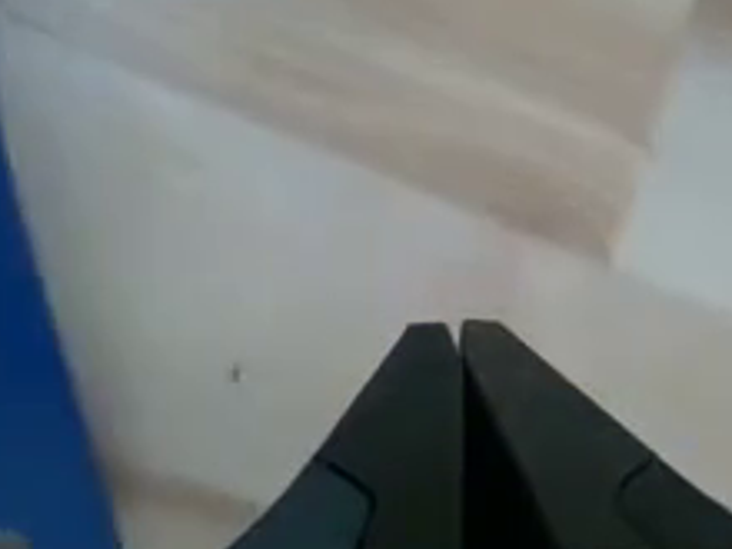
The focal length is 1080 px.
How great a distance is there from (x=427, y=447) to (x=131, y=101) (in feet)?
0.215

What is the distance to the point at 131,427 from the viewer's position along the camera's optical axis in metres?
0.128

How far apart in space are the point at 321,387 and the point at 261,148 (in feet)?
0.099

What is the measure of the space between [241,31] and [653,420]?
75 mm

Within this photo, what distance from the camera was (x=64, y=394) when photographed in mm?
123

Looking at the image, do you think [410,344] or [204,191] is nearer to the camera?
[410,344]

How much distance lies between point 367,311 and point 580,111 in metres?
0.039

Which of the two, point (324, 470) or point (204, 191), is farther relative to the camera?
point (204, 191)

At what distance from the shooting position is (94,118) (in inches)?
4.90

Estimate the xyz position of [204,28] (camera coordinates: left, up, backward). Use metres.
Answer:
(0.019, 0.030, -0.128)

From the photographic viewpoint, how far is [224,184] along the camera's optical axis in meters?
0.130

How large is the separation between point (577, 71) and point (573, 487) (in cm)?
8.3

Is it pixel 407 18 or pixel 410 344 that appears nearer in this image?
pixel 410 344

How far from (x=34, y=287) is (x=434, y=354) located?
4.9 centimetres

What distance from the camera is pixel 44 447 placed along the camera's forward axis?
123 millimetres

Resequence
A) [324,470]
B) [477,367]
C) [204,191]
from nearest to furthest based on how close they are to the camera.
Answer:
[324,470] < [477,367] < [204,191]

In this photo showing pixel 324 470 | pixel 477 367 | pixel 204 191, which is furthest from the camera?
pixel 204 191

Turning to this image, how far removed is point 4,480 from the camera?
0.121 m

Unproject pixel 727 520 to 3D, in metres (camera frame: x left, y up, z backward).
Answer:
(-0.022, -0.015, -0.068)

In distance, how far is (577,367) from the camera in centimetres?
14.5

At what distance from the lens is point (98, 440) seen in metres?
0.127

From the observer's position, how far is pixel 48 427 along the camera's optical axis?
12.3 centimetres

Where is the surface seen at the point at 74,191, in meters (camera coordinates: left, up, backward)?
(0.034, 0.010, -0.124)
